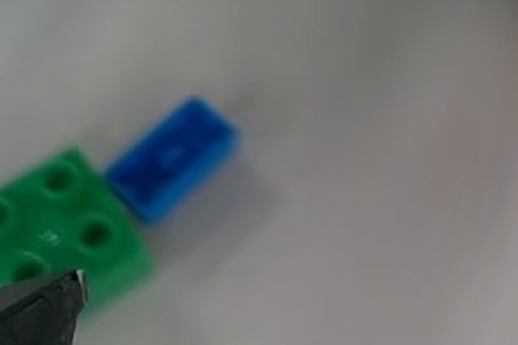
Input: If this photo were mirrored left-to-right, would the small blue brick seen at [181, 154] appear on the left or right of the green block seen at [51, 221]?
Output: left
Input: If you cropped rows off the top of the photo one at a time, which of the green block seen at [51, 221] or the small blue brick seen at [181, 154] would disappear first?
Output: the small blue brick
Input: Suppose something hits the green block seen at [51, 221] on the side next to the small blue brick seen at [181, 154]. Does the green block seen at [51, 221] move left or right in the image?
Output: left
